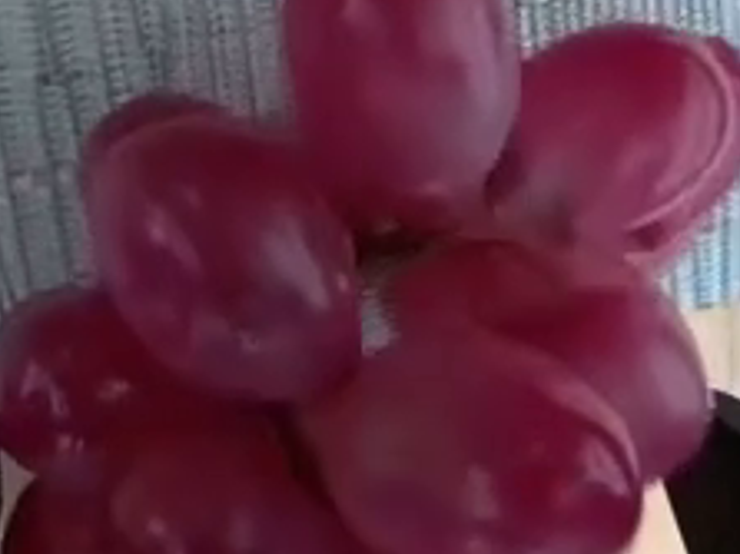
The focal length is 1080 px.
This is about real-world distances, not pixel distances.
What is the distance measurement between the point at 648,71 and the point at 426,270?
0.030 metres

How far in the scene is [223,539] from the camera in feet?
0.268

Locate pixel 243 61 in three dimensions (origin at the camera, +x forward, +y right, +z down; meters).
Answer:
(0.120, -0.014, -0.024)

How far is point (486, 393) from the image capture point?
81mm

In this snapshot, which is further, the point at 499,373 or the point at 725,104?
the point at 725,104

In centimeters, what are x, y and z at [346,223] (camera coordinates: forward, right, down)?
(8.9, -0.2, -0.4)

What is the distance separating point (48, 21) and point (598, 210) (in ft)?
0.199

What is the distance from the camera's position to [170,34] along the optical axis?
0.117 metres

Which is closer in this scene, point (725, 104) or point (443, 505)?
point (443, 505)

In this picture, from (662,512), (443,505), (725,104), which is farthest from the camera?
(662,512)

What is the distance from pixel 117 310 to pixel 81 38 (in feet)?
0.132

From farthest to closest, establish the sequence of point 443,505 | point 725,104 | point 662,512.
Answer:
1. point 662,512
2. point 725,104
3. point 443,505

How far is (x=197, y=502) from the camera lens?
0.082 meters

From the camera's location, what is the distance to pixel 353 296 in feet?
0.283

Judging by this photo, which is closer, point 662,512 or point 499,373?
point 499,373

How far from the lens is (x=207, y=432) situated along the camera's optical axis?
8.6 cm

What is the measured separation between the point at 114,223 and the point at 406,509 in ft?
0.105

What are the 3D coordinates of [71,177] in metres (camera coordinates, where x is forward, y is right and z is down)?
(0.117, -0.033, -0.011)

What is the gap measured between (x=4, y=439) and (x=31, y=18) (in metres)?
0.047

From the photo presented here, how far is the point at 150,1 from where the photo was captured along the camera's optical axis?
11.5 centimetres

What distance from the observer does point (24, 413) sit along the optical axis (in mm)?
90

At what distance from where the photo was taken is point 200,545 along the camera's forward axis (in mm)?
82

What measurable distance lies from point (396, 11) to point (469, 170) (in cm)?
1.5
